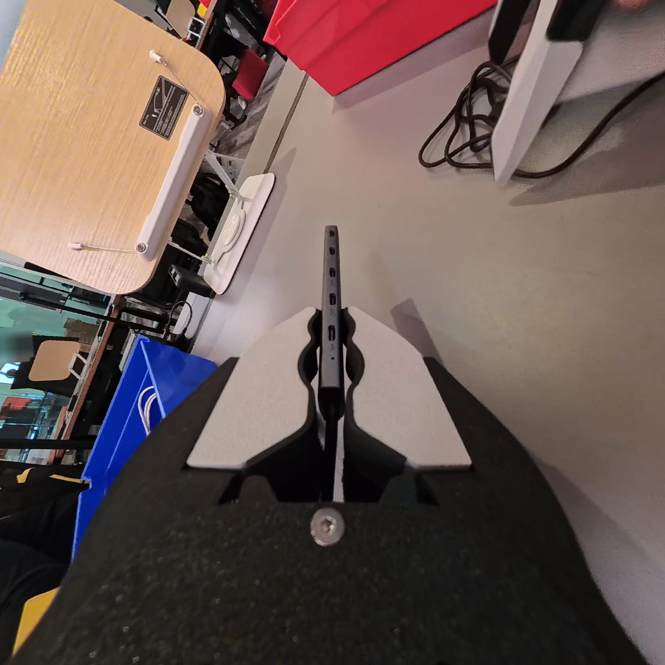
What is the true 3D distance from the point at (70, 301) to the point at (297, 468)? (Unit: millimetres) 3897 millimetres
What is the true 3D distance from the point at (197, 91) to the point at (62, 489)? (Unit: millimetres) 1366 millimetres
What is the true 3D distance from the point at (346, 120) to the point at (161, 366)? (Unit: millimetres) 364 millimetres
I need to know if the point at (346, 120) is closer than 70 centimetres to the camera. yes
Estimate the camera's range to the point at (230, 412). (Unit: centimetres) 7.5 centimetres
